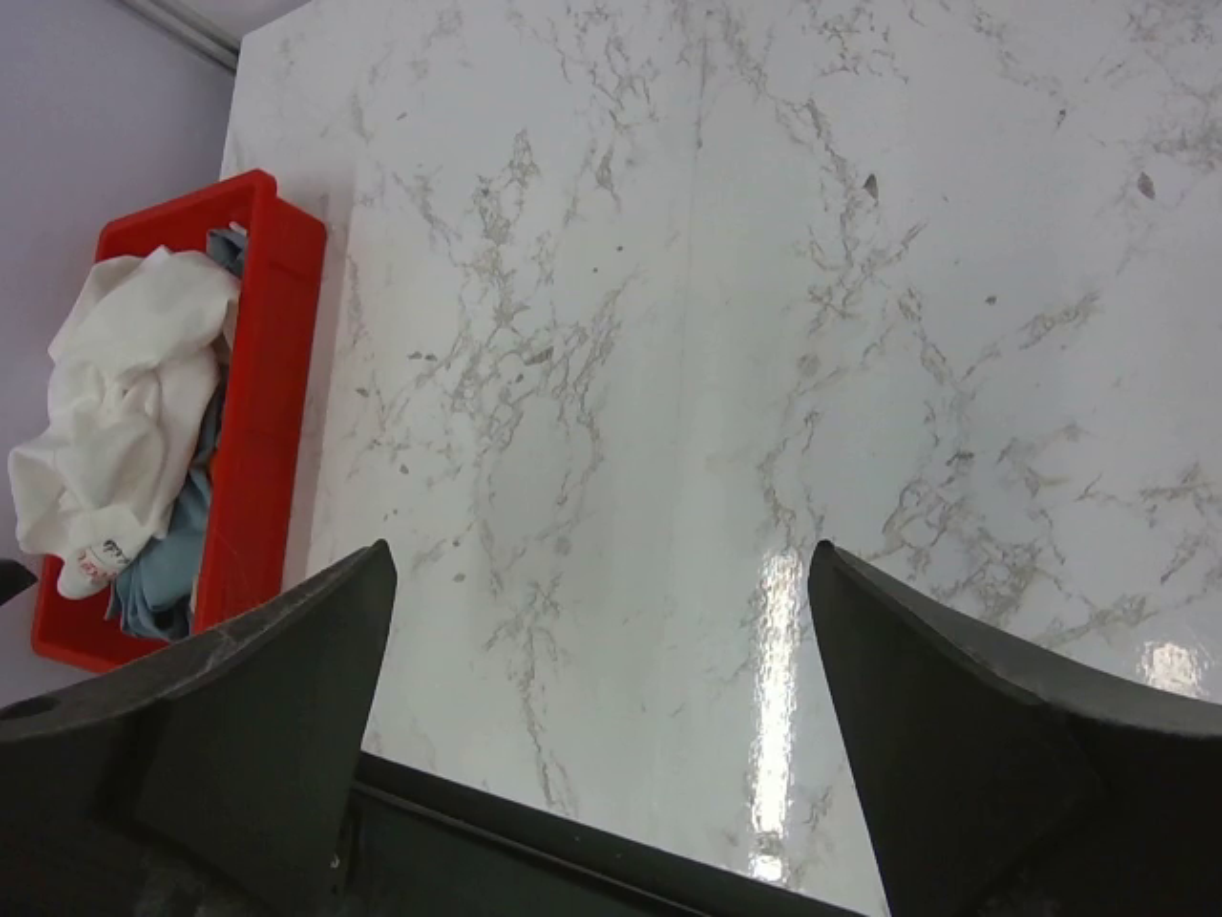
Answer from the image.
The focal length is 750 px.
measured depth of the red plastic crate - 61.9 centimetres
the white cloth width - 12.0 centimetres
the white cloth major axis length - 27.3 centimetres
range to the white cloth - 56.7 centimetres
